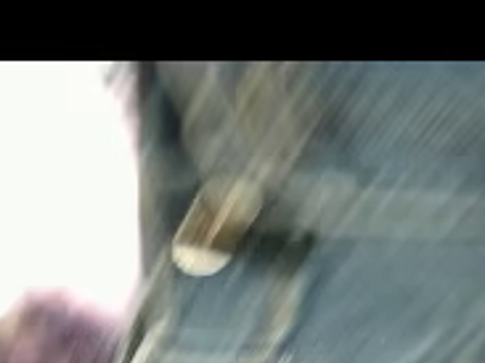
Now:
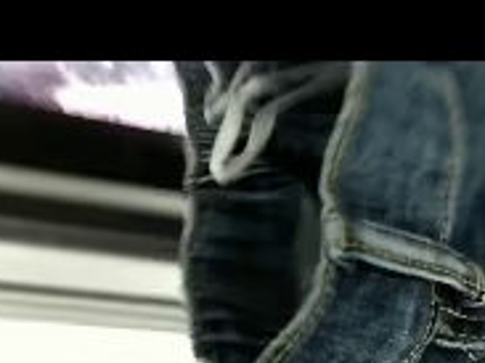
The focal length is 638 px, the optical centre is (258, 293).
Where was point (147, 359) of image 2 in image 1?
out of view
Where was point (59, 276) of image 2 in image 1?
out of view
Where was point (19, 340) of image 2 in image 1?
out of view
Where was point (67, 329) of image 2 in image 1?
out of view
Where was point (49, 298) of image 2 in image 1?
out of view
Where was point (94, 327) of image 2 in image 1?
out of view
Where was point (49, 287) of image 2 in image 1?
out of view
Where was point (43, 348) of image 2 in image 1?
out of view
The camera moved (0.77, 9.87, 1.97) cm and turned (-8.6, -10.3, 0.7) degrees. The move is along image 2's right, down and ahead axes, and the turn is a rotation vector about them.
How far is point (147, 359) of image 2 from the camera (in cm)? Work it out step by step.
Same point in image 1: out of view, so can't triangulate
Estimated depth ~ 39.9 cm
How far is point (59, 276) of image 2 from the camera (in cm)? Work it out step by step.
Same point in image 1: out of view, so can't triangulate
Estimated depth ~ 35.6 cm
